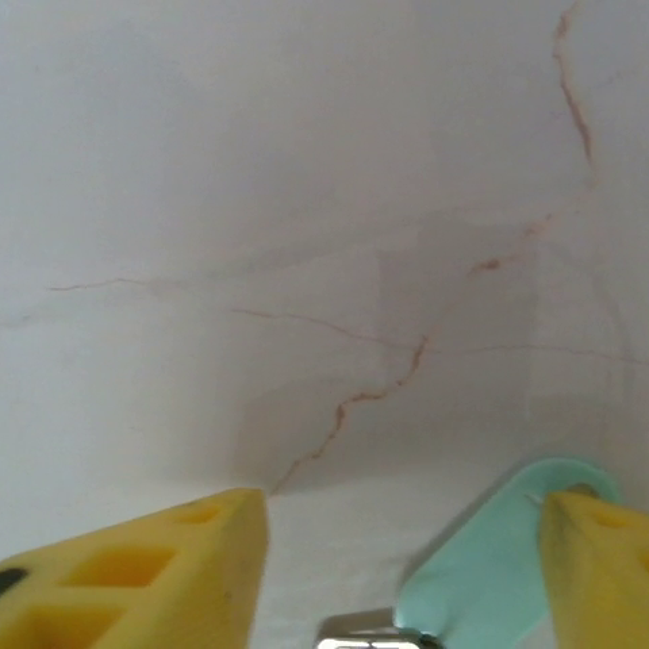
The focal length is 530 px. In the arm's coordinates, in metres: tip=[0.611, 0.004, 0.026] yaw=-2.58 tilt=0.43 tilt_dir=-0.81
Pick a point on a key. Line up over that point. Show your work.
Key: at (507, 568)
Going straight down, the gripper lands at: (406, 502)
Offset right in the picture: about 0.019 m
Offset up in the picture: about -0.012 m
Picture right, in the arm's axes = (cos(yaw), sin(yaw)) = (cos(-2.58), sin(-2.58)) = (-0.846, -0.533)
Picture up, in the arm's axes = (-sin(yaw), cos(yaw)) = (0.533, -0.846)
Move = offset right * picture right + offset up * picture up = 0.019 * (-0.846, -0.533) + (-0.012) * (0.533, -0.846) = (-0.022, 0.000) m
New position = tip + move = (0.611, 0.004) + (-0.022, 0.000) = (0.589, 0.004) m
Distance to move = sqrt((-0.022)^2 + 0.000^2) = 0.022 m
Lined up to begin with (within 0.02 m)? 0.022 >= 0.02, so no
